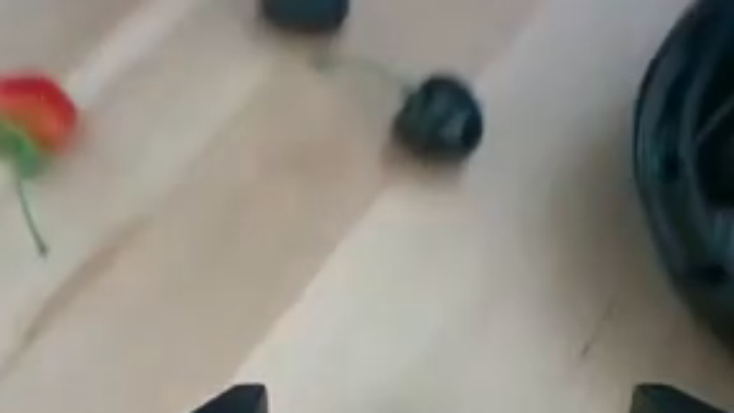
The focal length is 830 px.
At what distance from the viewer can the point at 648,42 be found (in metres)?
0.280

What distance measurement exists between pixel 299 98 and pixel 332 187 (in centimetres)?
3.0

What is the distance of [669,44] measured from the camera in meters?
0.231

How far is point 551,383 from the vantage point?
0.232 m

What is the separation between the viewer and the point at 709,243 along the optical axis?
20.3cm

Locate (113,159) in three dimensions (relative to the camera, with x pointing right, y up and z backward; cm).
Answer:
(-7.2, 1.3, -23.5)

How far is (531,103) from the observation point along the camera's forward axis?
0.265 metres

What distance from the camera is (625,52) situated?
0.277m

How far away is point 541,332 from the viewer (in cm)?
23.7

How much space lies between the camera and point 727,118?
0.268 metres

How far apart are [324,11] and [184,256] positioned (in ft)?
0.273

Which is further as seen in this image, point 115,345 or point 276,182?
point 276,182

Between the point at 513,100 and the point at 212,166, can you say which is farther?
the point at 513,100

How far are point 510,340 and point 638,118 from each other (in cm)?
7.0

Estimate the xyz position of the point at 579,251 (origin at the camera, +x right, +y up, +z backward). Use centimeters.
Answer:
(6.4, -1.4, -24.9)

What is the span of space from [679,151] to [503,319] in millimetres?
66

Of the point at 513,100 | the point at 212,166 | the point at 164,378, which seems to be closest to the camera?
the point at 164,378

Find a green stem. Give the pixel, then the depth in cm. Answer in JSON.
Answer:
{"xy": [24, 156], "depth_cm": 22.4}
